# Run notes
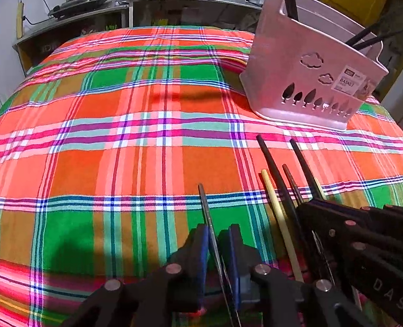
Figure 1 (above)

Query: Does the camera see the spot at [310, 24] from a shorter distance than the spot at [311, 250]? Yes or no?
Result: No
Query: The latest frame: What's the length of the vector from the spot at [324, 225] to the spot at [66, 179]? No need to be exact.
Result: 19 cm
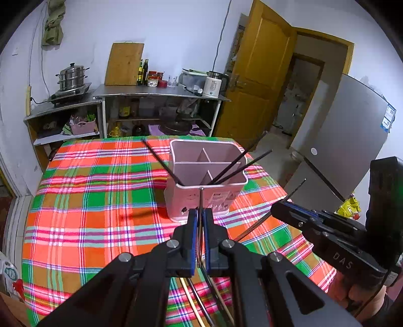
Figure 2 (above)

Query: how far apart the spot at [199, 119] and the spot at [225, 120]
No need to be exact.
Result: 28 cm
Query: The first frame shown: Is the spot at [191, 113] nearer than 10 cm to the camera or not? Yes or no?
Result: No
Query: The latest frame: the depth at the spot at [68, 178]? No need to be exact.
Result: 30 cm
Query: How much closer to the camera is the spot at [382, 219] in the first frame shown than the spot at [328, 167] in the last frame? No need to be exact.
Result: 72 cm
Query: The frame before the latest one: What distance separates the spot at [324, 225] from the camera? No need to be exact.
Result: 10 cm
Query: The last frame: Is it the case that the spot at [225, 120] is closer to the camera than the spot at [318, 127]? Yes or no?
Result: Yes
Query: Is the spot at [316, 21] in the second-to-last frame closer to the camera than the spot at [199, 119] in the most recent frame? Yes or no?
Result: Yes
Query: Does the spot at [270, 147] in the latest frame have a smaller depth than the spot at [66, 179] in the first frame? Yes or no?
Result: No
